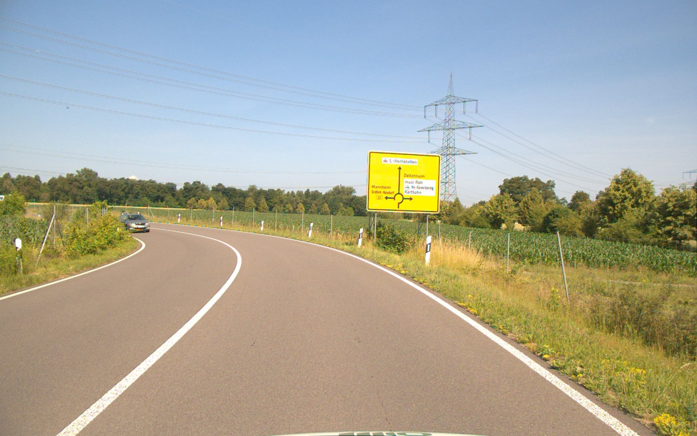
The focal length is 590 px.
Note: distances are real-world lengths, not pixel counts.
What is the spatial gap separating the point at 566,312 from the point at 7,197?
67580mm

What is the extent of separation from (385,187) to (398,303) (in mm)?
16686

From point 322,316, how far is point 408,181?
18.4 m

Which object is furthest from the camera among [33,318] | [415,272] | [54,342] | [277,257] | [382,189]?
[382,189]

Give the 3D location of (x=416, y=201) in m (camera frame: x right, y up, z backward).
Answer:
(2.88, 0.56, -27.23)

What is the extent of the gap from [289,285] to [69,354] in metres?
6.91

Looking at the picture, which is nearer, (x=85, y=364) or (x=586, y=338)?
(x=85, y=364)

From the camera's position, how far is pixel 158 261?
20497 mm

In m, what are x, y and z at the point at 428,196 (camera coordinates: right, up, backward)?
(3.48, 0.81, -27.32)

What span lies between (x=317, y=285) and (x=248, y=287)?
5.06 feet

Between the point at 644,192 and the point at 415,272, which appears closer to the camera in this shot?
the point at 415,272

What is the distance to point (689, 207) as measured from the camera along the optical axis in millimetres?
49456

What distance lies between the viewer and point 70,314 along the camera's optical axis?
9.31m

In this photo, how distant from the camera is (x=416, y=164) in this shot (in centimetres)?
2720

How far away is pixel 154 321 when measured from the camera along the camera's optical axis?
8.79m

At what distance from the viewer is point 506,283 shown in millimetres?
14131

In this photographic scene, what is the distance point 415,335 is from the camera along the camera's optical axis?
769cm

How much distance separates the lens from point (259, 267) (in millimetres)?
17783

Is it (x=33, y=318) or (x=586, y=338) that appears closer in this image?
(x=586, y=338)

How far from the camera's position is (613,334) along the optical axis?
28.0 feet

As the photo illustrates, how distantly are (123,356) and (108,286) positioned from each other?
7.45 m

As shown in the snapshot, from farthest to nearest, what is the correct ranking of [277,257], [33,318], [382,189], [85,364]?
[382,189] → [277,257] → [33,318] → [85,364]

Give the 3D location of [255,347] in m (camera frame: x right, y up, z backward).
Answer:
(-1.18, -1.51, -7.00)
